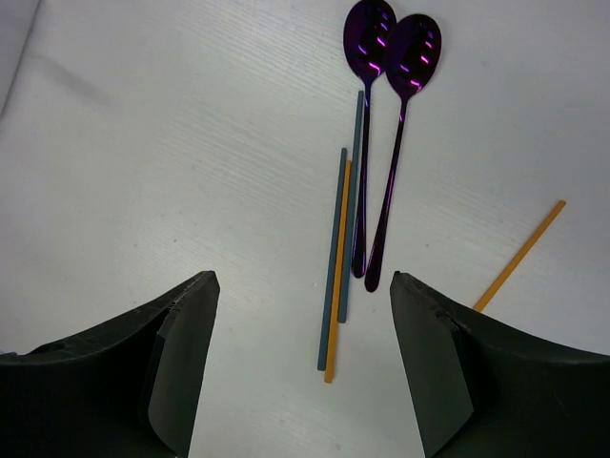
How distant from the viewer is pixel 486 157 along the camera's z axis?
0.28 meters

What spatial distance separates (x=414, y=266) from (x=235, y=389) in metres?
0.19

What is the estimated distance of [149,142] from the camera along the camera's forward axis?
324mm

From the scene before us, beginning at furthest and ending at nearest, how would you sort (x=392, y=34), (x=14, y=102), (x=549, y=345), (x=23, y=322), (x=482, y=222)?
(x=23, y=322) > (x=14, y=102) > (x=482, y=222) > (x=392, y=34) > (x=549, y=345)

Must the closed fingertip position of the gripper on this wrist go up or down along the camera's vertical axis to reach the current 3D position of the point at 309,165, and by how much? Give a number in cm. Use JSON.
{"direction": "up", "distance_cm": 7.1}

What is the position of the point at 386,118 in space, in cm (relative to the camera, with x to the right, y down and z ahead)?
(6.6, -8.4, 28.9)

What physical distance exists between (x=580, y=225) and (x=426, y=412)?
0.816 feet

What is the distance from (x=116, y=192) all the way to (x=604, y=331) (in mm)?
414

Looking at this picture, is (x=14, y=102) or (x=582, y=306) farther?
(x=14, y=102)

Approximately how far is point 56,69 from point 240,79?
172 mm

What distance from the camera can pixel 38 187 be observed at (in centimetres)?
34.8

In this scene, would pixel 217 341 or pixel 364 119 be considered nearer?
pixel 364 119

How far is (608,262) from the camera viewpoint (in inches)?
10.81

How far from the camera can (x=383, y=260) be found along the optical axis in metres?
0.30

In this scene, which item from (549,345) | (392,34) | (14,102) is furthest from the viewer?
(14,102)

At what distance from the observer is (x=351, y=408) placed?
32.2 centimetres

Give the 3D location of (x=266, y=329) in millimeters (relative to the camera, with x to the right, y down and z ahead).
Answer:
(-31, 89, 326)

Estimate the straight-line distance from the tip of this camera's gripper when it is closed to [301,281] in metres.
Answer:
0.17

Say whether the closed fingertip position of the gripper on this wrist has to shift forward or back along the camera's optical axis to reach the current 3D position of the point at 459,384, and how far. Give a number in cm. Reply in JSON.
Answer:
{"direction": "back", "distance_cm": 6.9}

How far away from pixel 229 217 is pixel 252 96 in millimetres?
101

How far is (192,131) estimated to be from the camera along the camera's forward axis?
1.039ft

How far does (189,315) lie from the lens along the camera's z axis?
4.48 inches

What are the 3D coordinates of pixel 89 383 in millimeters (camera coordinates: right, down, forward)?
(-36, 26, 63)

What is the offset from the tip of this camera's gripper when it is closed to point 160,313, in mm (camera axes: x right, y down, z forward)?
(-37, 2, -51)

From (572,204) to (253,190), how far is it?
0.24 m

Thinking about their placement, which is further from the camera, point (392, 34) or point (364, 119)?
point (364, 119)

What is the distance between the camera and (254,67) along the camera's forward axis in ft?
0.99
